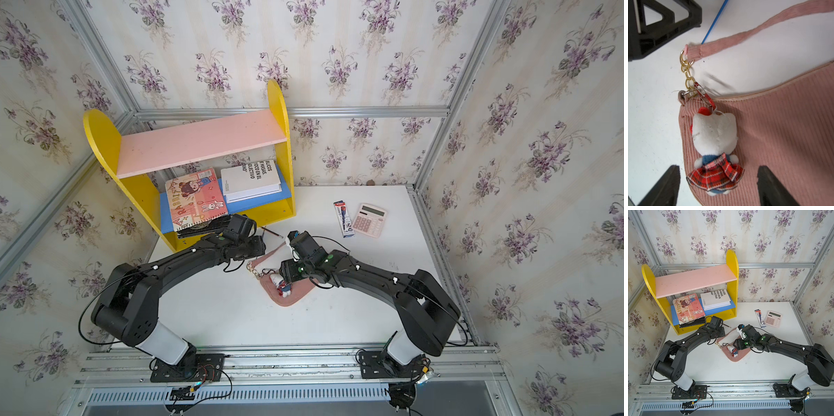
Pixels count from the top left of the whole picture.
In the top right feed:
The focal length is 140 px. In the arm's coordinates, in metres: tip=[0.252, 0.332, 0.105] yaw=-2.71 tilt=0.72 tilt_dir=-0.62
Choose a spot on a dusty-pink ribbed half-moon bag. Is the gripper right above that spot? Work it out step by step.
Dusty-pink ribbed half-moon bag: pixel (815, 132)
Where the gripper would land: (743, 147)
Error right in the image ≈ 0.077 m
Error up in the image ≈ 0.021 m
Image right, in the arm's axes = (cos(yaw), sin(yaw)) = (cos(-2.71), sin(-2.71)) = (-0.908, -0.418)
Image up, in the arm's axes = (-sin(yaw), cos(yaw)) = (0.418, -0.908)
Move = error right · image right + error up · image up = 0.077 · (-0.908, -0.418) + 0.021 · (0.418, -0.908) = (-0.061, -0.051) m
Target = tip + move = (0.252, 0.332) + (-0.061, -0.051) = (0.191, 0.281) m
Length of the move = √((-0.061)² + (-0.051)²) = 0.080 m
Lined up (within 0.02 m)? 0.080 ≥ 0.02, so no
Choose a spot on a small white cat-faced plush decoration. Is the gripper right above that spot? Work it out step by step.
Small white cat-faced plush decoration: pixel (715, 134)
Where the gripper would land: (743, 147)
Error right in the image ≈ -0.024 m
Error up in the image ≈ 0.018 m
Image right, in the arm's axes = (cos(yaw), sin(yaw)) = (cos(-2.71), sin(-2.71)) = (-0.908, -0.418)
Image up, in the arm's axes = (-sin(yaw), cos(yaw)) = (0.418, -0.908)
Move = error right · image right + error up · image up = -0.024 · (-0.908, -0.418) + 0.018 · (0.418, -0.908) = (0.029, -0.006) m
Target = tip + move = (0.252, 0.332) + (0.029, -0.006) = (0.281, 0.326) m
Length of the move = √(0.029² + (-0.006)²) = 0.030 m
Lined up (within 0.02 m)? 0.030 ≥ 0.02, so no
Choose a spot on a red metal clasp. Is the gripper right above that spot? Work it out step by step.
Red metal clasp: pixel (705, 96)
Where the gripper would land: (743, 147)
Error right in the image ≈ -0.053 m
Error up in the image ≈ 0.063 m
Image right, in the arm's axes = (cos(yaw), sin(yaw)) = (cos(-2.71), sin(-2.71)) = (-0.908, -0.418)
Image up, in the arm's axes = (-sin(yaw), cos(yaw)) = (0.418, -0.908)
Move = error right · image right + error up · image up = -0.053 · (-0.908, -0.418) + 0.063 · (0.418, -0.908) = (0.074, -0.035) m
Target = tip + move = (0.252, 0.332) + (0.074, -0.035) = (0.326, 0.297) m
Length of the move = √(0.074² + (-0.035)²) = 0.082 m
Lined up (within 0.02 m)? 0.082 ≥ 0.02, so no
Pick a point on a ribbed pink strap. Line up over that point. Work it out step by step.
Ribbed pink strap: pixel (751, 32)
Where the gripper would land: (743, 147)
Error right in the image ≈ 0.013 m
Error up in the image ≈ 0.149 m
Image right, in the arm's axes = (cos(yaw), sin(yaw)) = (cos(-2.71), sin(-2.71)) = (-0.908, -0.418)
Image up, in the arm's axes = (-sin(yaw), cos(yaw)) = (0.418, -0.908)
Move = error right · image right + error up · image up = 0.013 · (-0.908, -0.418) + 0.149 · (0.418, -0.908) = (0.050, -0.141) m
Target = tip + move = (0.252, 0.332) + (0.050, -0.141) = (0.302, 0.191) m
Length of the move = √(0.050² + (-0.141)²) = 0.150 m
Already lined up (within 0.02 m)? 0.150 ≥ 0.02, so no
